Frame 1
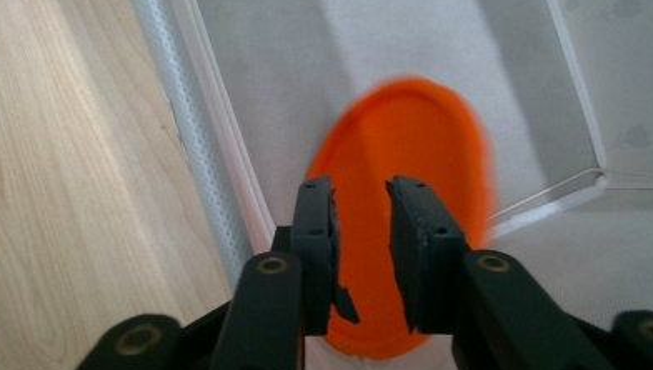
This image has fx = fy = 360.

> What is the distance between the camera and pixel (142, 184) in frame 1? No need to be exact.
Seen from the camera, pixel (142, 184) in frame 1 lies at a depth of 25 centimetres.
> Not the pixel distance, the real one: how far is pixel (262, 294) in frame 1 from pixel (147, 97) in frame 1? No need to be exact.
A straight line from pixel (262, 294) in frame 1 to pixel (147, 97) in frame 1 would be 24 centimetres long.
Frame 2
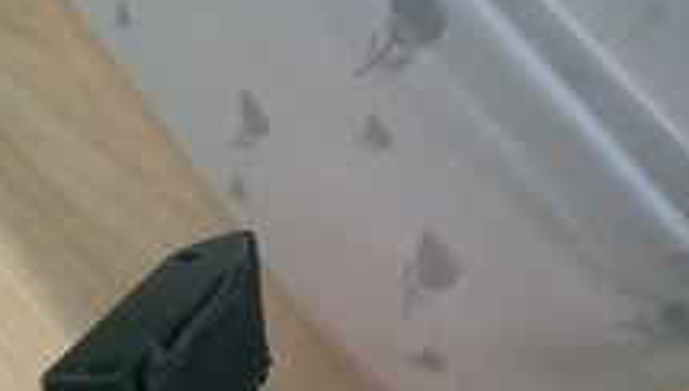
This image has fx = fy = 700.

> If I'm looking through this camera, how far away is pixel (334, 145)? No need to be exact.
The camera depth at pixel (334, 145) is 23 centimetres.
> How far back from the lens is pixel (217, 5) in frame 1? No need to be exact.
The estimated depth of pixel (217, 5) in frame 1 from the camera is 26 centimetres.
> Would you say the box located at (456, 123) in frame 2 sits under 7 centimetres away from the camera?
no
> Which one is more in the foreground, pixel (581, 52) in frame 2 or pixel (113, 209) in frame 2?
In the depth comparison of pixel (581, 52) in frame 2 and pixel (113, 209) in frame 2, the closer one is pixel (113, 209) in frame 2.
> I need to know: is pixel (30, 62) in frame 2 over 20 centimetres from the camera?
yes
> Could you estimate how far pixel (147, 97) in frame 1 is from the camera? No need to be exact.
In camera coordinates, pixel (147, 97) in frame 1 has a depth of 25 centimetres.
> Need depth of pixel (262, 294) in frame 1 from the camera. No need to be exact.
The range from the camera to pixel (262, 294) in frame 1 is 6 centimetres.
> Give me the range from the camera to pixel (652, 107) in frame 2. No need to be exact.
The camera is separated from pixel (652, 107) in frame 2 by 44 centimetres.
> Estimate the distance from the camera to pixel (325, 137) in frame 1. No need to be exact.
The camera is separated from pixel (325, 137) in frame 1 by 27 centimetres.
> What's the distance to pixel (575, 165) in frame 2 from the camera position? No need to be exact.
The estimated depth of pixel (575, 165) in frame 2 from the camera is 15 centimetres.
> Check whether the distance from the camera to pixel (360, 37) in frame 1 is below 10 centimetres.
no
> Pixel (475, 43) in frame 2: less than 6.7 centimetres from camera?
no
